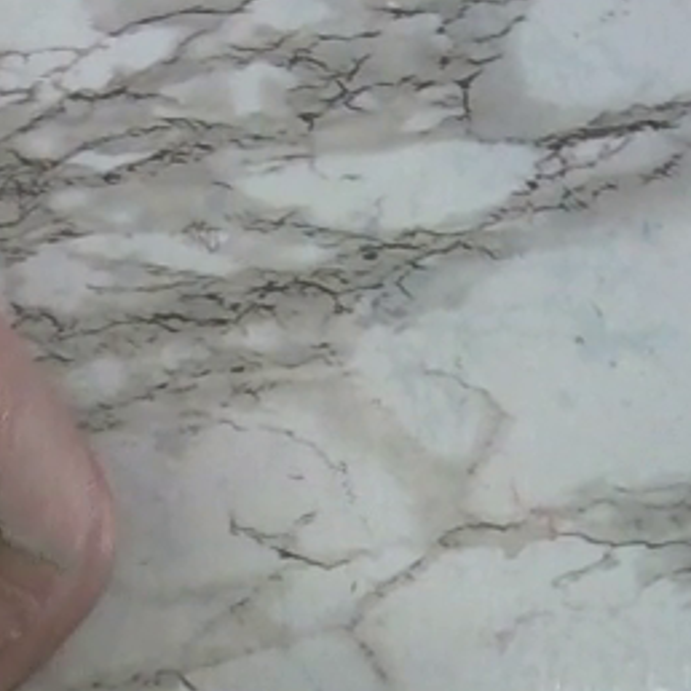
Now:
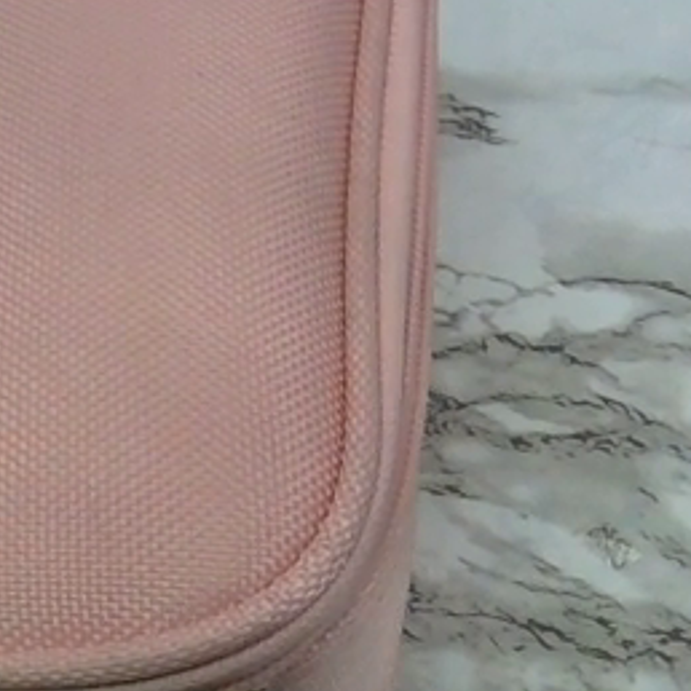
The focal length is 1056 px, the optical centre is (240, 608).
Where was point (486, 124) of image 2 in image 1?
out of view
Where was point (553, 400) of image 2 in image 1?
[128, 134]
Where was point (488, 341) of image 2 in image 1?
[64, 103]
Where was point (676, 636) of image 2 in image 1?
[271, 287]
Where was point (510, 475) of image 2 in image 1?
[109, 206]
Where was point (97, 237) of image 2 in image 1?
out of view
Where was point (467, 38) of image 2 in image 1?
out of view
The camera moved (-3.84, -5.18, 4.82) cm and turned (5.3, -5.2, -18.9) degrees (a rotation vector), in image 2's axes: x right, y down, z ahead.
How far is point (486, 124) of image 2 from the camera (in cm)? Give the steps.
Match in image 1: out of view, so can't triangulate
Depth ≈ 27.3 cm
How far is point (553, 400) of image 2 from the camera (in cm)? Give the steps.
Match in image 1: (128, 134)
Lens distortion: small
With the camera's turn undone = (128, 134) rotated by (-5.3, 5.2, 18.9) degrees = (363, 250)
Disparity in x = 363 - 553 = -190 px
Pixels from centre = 363 - 240 = 123 px
Depth = (focal length × move right - pixels from centre × move ahead) / disparity = (1056 × (-3.84) - 123 × 4.82) / (-190) = (-4055.04 - 592.86) / (-190) = -4647.9 / (-190) = 24.5 cm
